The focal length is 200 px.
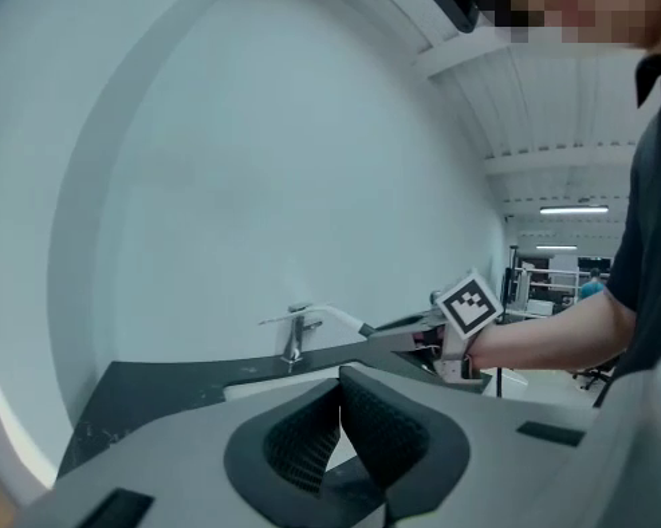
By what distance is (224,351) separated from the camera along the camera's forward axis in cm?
48.9

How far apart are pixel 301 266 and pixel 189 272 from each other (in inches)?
12.27

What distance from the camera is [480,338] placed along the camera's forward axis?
8.84 inches

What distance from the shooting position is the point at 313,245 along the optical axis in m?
0.64

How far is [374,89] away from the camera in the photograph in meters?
0.77

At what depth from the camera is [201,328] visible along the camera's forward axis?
17.88 inches

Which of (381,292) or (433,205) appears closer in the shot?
(381,292)

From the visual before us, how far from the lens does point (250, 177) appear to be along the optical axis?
1.676ft

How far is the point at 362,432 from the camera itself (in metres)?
0.08

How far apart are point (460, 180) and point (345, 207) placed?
121.9cm

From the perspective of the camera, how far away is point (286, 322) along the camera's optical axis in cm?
60.2

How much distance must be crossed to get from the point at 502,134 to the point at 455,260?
1.30m

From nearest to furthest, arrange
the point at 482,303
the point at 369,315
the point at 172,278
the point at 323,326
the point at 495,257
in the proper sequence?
the point at 482,303
the point at 172,278
the point at 323,326
the point at 369,315
the point at 495,257

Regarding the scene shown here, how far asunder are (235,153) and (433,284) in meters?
1.17

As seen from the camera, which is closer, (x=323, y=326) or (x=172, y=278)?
(x=172, y=278)

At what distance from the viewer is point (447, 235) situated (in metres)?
1.21

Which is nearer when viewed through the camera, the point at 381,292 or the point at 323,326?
the point at 323,326

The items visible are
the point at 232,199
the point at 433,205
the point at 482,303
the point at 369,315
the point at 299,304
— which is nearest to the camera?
the point at 482,303

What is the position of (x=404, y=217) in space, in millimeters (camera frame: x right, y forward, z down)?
(350, 920, -223)

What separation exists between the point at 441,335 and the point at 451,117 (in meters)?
1.86

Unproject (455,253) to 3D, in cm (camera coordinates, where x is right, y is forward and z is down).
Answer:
(88.7, 130.2, -7.8)

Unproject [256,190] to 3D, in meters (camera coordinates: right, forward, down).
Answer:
(-0.202, 0.526, -0.202)

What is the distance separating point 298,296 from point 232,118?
0.55 metres
